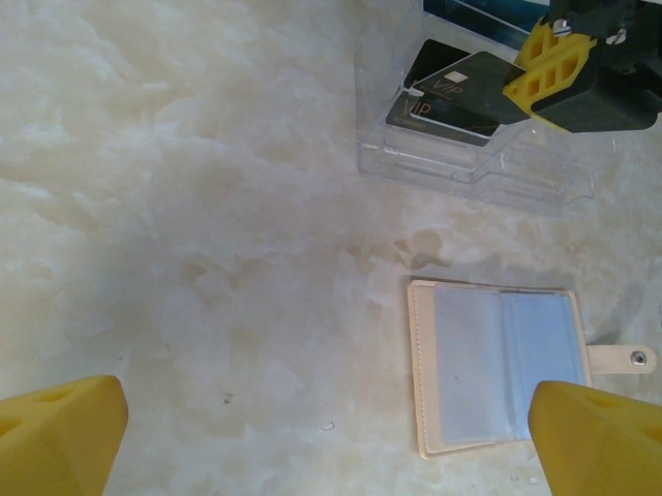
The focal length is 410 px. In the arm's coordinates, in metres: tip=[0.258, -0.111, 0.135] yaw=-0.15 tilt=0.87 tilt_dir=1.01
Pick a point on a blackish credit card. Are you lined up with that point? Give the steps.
Blackish credit card: pixel (460, 70)
Going straight down, the gripper lands at: (216, 391)
Offset right in the image ≈ 0.099 m
Offset up in the image ≈ 0.168 m
Image right, in the arm's axes = (cos(yaw), sin(yaw)) = (cos(-0.15), sin(-0.15)) = (0.989, -0.149)
Image up, in the arm's axes = (-sin(yaw), cos(yaw)) = (0.149, 0.989)
Move = offset right × image right + offset up × image up = 0.099 × (0.989, -0.149) + 0.168 × (0.149, 0.989) = (0.123, 0.151) m
Target = tip + move = (0.258, -0.111) + (0.123, 0.151) = (0.381, 0.040) m
Distance to move = √(0.123² + 0.151²) = 0.195 m
Lined up (within 0.02 m)? 0.195 ≥ 0.02, so no
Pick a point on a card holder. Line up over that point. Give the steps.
Card holder: pixel (502, 362)
Going straight down, the gripper lands at: (216, 391)
Offset right in the image ≈ 0.186 m
Offset up in the image ≈ 0.019 m
Image right, in the arm's axes = (cos(yaw), sin(yaw)) = (cos(-0.15), sin(-0.15)) = (0.989, -0.149)
Image up, in the arm's axes = (-sin(yaw), cos(yaw)) = (0.149, 0.989)
Move = offset right × image right + offset up × image up = 0.186 × (0.989, -0.149) + 0.019 × (0.149, 0.989) = (0.187, -0.009) m
Target = tip + move = (0.258, -0.111) + (0.187, -0.009) = (0.445, -0.120) m
Distance to move = √(0.187² + (-0.009)²) = 0.187 m
Lined up to begin with (within 0.02 m)? 0.187 ≥ 0.02, so no
